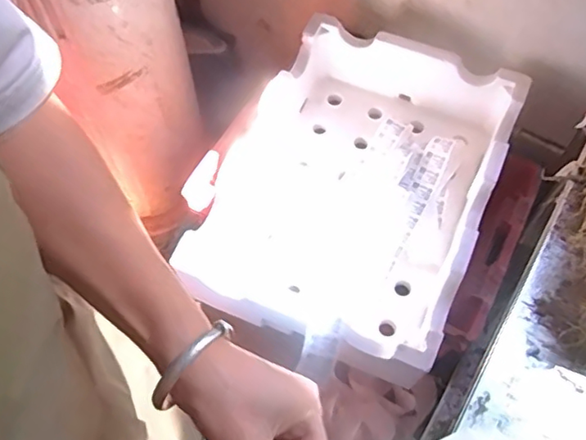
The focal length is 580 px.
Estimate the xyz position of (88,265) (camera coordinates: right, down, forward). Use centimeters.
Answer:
(-12.2, 2.7, 34.6)

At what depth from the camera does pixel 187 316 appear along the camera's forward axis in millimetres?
345

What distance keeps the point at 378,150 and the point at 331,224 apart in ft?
0.622

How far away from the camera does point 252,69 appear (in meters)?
1.573

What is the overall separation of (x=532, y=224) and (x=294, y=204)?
45.1 cm

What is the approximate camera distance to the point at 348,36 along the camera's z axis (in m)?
1.180

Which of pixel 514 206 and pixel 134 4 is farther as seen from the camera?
pixel 514 206

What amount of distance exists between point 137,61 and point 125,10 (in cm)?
10.5

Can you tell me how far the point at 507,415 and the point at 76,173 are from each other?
36.8cm

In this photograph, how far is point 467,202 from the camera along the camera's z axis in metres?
1.055

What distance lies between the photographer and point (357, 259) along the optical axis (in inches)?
42.55

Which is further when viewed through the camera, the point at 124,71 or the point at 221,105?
the point at 221,105

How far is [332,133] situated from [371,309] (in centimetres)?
39.4

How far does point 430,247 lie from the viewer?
1.069 metres

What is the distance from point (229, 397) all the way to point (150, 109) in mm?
949

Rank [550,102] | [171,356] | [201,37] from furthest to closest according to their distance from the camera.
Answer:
[201,37] > [550,102] > [171,356]

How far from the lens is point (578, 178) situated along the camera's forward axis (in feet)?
1.868

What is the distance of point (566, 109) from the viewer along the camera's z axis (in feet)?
3.641

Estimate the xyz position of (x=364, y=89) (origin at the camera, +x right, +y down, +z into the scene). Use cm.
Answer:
(15.6, -28.3, 126.2)

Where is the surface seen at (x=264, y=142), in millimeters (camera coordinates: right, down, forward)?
(-60, -165, 1244)

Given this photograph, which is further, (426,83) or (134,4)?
(426,83)

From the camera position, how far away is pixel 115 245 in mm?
347

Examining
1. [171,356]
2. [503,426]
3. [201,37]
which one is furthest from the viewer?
[201,37]
